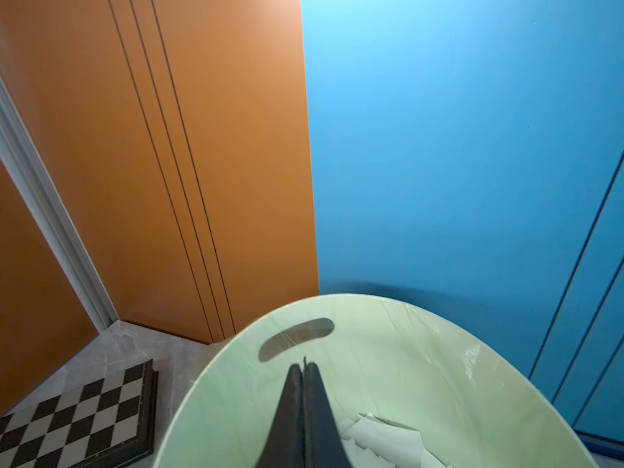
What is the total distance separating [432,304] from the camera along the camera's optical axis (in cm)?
41.3

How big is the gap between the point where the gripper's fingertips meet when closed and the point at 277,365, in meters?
0.217

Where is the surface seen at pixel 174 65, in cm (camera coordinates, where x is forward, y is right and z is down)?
(35.9, -19.4, -22.2)

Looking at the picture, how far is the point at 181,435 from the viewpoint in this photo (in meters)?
0.187

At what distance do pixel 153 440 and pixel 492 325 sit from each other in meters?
0.577

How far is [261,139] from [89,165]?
15.19 inches

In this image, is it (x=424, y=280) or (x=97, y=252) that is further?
(x=97, y=252)

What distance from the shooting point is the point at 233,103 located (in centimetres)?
36.0

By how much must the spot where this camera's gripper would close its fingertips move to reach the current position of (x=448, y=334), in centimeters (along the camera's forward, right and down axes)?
(14.8, 12.6, 3.6)

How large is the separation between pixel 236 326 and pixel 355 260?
1.062 ft

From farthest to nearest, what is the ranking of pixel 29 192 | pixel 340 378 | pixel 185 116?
1. pixel 29 192
2. pixel 185 116
3. pixel 340 378

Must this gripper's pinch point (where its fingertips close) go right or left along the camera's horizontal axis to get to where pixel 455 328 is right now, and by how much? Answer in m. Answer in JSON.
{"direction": "right", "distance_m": 0.131}

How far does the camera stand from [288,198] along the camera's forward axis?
40.2 centimetres

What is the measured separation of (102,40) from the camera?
0.374 metres

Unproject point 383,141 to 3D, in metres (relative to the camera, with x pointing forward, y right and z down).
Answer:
(0.328, 0.089, -0.108)

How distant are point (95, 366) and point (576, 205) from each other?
89.3 cm

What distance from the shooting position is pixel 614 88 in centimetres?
25.4

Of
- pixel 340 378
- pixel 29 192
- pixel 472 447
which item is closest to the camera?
pixel 472 447

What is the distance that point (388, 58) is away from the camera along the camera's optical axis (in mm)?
287

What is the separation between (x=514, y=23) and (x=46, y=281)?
0.918m

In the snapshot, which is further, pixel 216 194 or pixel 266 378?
pixel 216 194

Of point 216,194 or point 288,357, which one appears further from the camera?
point 216,194

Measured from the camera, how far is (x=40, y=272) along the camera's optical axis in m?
0.575

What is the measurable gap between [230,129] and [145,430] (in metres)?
0.474

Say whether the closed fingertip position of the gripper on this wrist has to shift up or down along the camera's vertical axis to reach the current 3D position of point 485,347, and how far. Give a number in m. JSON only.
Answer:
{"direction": "down", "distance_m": 0.037}

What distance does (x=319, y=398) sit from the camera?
3.00 inches

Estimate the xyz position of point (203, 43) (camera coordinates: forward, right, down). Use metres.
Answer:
(0.335, -0.142, -0.234)
